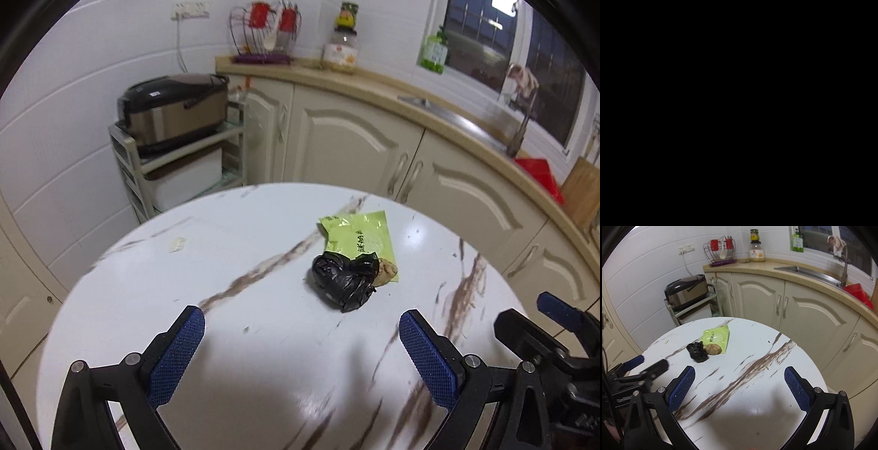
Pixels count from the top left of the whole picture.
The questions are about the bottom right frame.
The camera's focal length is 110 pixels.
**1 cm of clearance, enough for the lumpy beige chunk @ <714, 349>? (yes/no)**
no

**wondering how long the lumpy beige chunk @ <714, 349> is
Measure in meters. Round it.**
Probably 0.04 m.

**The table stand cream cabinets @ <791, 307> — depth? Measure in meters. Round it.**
0.51 m, roughly.

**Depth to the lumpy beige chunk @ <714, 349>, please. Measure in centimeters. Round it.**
The depth is 23 cm.

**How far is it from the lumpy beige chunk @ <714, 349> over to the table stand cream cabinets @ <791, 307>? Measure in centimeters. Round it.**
Best guess: 48 cm.

